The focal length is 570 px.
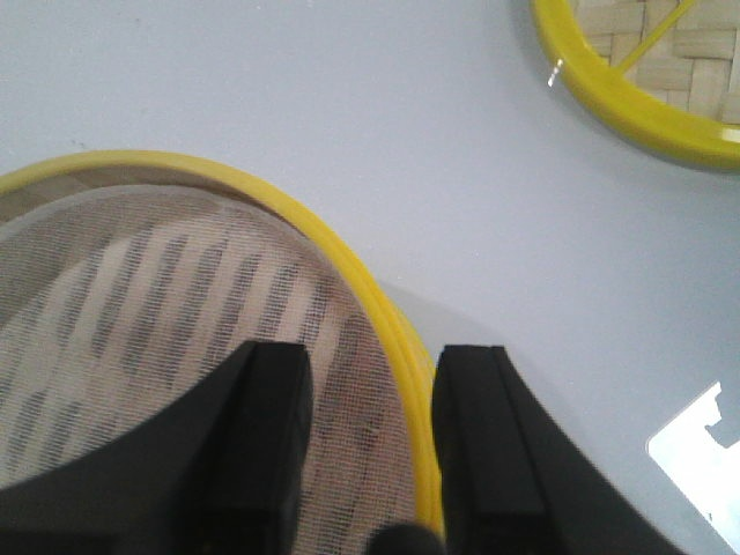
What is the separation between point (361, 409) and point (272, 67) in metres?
0.227

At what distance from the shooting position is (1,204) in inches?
8.00

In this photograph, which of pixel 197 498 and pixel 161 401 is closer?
pixel 197 498

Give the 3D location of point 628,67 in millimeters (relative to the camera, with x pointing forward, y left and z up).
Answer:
(285, -128, 92)

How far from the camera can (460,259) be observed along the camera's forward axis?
29.7 cm

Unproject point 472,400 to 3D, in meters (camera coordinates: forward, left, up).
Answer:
(0.094, -0.017, -0.025)

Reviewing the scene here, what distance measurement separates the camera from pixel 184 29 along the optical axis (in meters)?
0.356

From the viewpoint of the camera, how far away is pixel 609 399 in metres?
0.270

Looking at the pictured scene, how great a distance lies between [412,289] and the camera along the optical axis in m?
0.297

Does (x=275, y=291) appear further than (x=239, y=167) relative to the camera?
No

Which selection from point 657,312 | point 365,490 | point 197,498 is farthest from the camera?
point 657,312

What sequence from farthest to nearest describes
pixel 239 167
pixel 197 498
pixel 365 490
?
pixel 239 167, pixel 365 490, pixel 197 498

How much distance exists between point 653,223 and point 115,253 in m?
0.250

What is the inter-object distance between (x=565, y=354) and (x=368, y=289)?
0.148 m

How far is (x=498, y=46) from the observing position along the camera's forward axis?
1.058ft

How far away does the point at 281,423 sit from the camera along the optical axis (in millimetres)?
86

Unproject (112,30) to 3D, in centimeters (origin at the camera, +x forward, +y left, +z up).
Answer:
(36.4, 16.4, 14.1)

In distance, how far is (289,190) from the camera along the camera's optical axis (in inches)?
12.61

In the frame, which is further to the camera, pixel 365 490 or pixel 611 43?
pixel 611 43

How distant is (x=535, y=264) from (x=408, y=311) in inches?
2.73

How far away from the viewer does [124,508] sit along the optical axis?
0.062 metres

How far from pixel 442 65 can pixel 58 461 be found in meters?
0.266

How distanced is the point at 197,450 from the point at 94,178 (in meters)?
0.160
